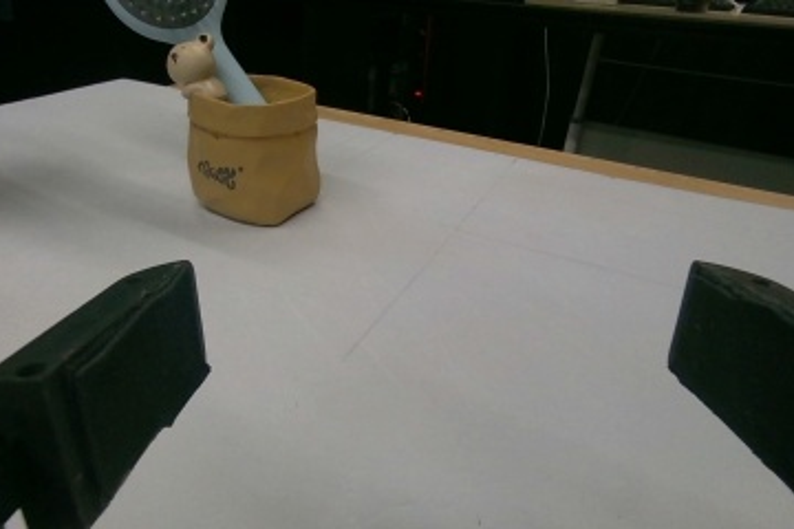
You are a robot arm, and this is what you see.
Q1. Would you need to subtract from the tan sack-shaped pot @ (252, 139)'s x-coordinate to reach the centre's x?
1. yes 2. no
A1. 2

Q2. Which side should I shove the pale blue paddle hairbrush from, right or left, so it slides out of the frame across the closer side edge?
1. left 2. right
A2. 2

